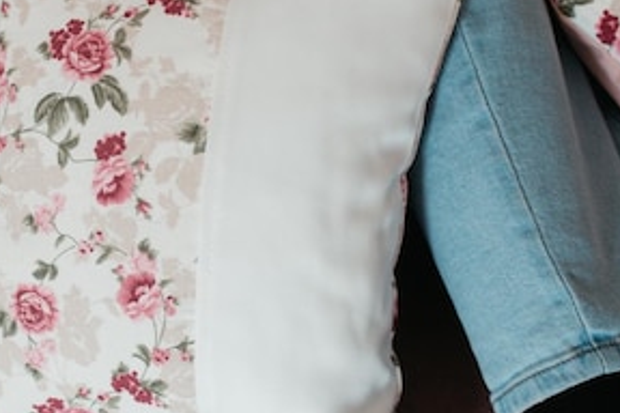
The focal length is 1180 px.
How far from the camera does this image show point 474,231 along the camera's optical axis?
746 mm

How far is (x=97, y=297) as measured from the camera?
0.70 metres

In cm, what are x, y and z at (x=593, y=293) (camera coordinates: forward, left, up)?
(72, -17, -5)

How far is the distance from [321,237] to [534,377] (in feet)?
0.52

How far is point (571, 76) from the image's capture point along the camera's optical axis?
838 mm

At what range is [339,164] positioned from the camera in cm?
69

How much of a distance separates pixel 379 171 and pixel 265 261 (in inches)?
3.4

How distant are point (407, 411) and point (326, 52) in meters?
0.27

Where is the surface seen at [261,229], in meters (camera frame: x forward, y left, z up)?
(0.68, 0.03, -0.01)

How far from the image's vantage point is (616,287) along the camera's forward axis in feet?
2.41

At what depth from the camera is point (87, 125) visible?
700 mm

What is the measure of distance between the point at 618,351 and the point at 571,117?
15 centimetres

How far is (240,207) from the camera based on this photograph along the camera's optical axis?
68 centimetres

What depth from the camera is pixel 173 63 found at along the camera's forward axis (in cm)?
69

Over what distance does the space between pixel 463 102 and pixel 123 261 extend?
0.23 meters

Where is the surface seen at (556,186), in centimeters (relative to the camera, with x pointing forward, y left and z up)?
(74, -15, 1)

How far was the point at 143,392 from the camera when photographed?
71 cm

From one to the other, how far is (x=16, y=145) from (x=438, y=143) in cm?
27
